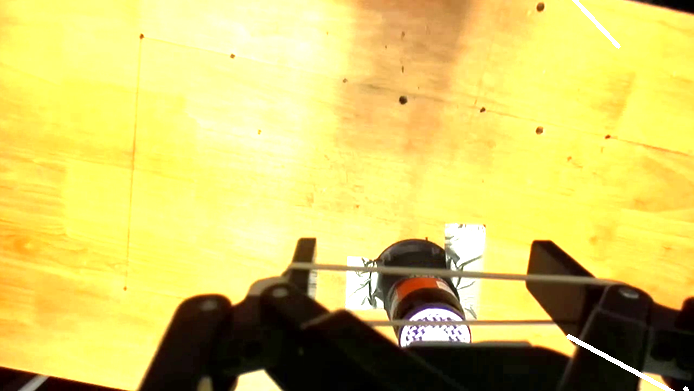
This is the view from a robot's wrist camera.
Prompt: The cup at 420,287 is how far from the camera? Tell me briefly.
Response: Roughly 39.0 cm.

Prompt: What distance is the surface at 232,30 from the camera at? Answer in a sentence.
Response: The camera is 44.6 cm from the surface at 232,30.

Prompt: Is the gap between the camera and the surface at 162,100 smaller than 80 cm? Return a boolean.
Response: true

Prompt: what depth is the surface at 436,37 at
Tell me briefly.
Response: Around 44.2 cm.

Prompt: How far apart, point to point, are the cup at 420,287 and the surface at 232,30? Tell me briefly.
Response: Somewhere around 34.5 cm.

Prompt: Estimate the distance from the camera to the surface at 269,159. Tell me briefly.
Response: Close to 47.3 cm.

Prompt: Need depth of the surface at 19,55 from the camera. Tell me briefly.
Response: Depth: 45.8 cm.

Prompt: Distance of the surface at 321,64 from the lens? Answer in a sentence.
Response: Its depth is about 45.1 cm.

